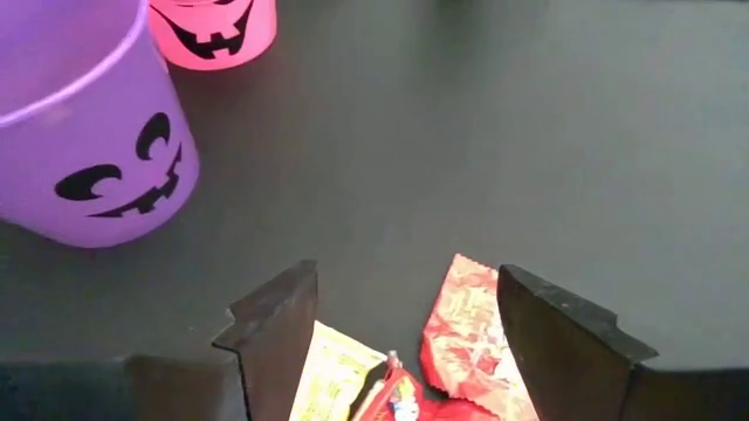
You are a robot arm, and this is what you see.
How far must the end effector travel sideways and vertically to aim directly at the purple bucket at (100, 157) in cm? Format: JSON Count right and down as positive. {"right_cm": -14.5, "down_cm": -1.6}
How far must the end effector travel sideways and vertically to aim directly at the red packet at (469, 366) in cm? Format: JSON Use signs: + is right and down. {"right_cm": 3.6, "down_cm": 8.8}
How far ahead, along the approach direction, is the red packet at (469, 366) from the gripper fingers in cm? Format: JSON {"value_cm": 5.9}
